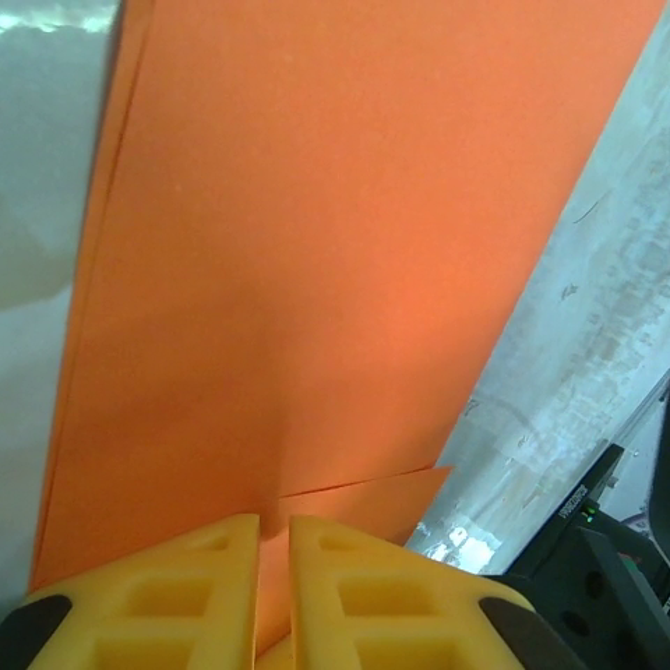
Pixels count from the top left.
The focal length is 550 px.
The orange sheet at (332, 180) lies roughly 6.0 cm from the fingertips.
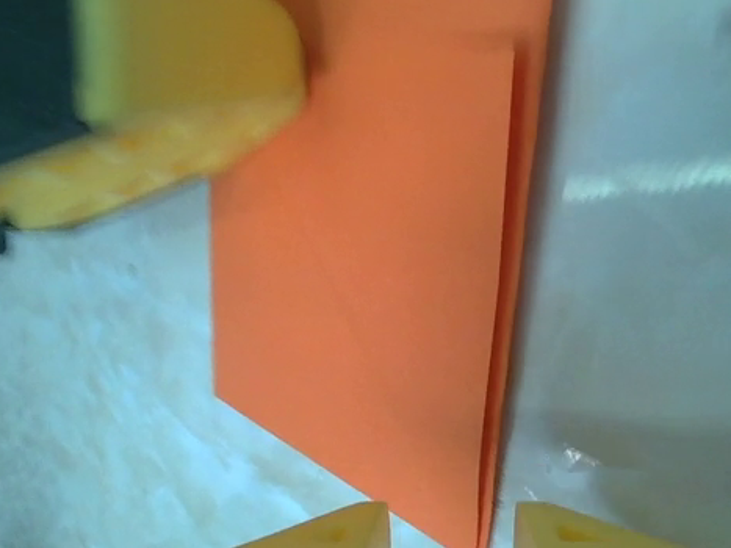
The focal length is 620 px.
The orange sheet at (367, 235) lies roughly 5.6 cm from the fingertips.
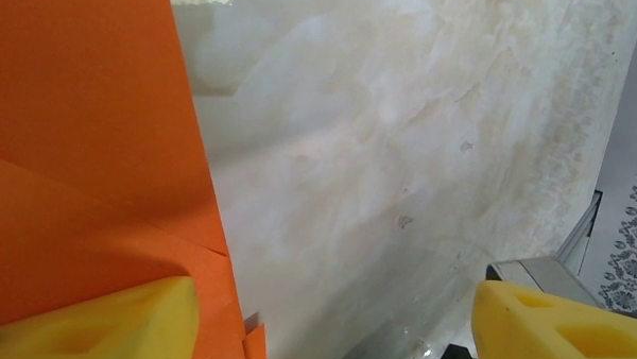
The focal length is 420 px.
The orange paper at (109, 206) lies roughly 5.1 cm from the fingertips.
